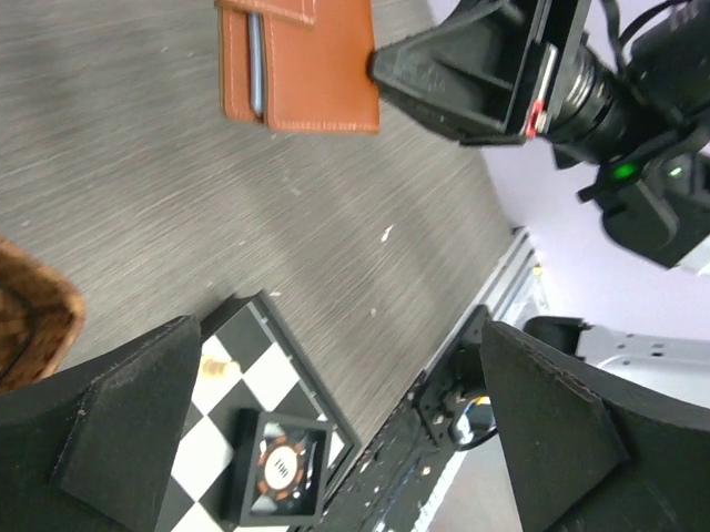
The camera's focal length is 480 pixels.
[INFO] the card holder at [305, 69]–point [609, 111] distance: 7.9 inches.
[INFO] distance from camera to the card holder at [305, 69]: 7.8 inches.
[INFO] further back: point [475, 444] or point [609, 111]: Point [475, 444].
